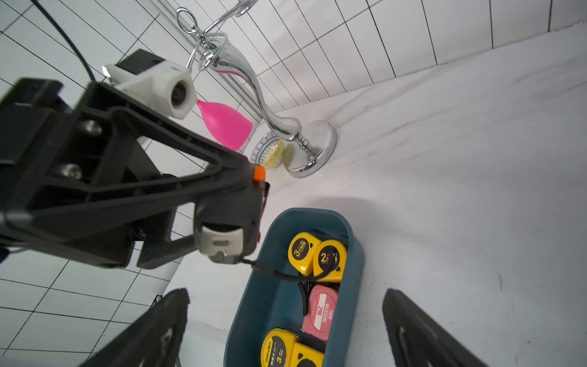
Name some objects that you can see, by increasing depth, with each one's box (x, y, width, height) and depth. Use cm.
pink tape measure: [301, 285, 37, 56], 28.1 cm
yellow tape measure: [313, 240, 34, 43], 30.7 cm
yellow tape measure: [288, 232, 34, 44], 34.0 cm
blue plastic bin: [224, 208, 140, 159], 35.0 cm

